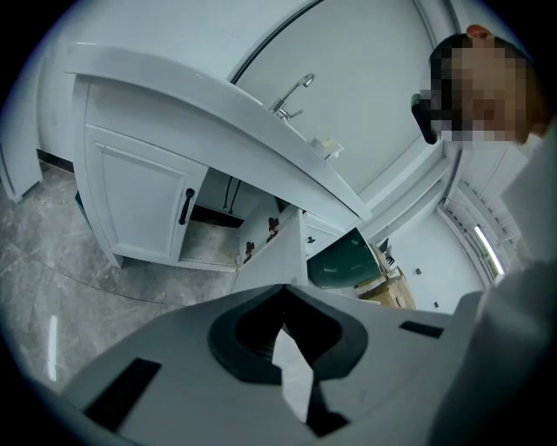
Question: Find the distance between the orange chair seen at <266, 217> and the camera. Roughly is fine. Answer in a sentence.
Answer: I don't see an orange chair.

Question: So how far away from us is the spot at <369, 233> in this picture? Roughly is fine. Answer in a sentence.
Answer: The spot at <369, 233> appears at a camera distance of 213 cm.

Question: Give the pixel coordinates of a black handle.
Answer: <184, 206>

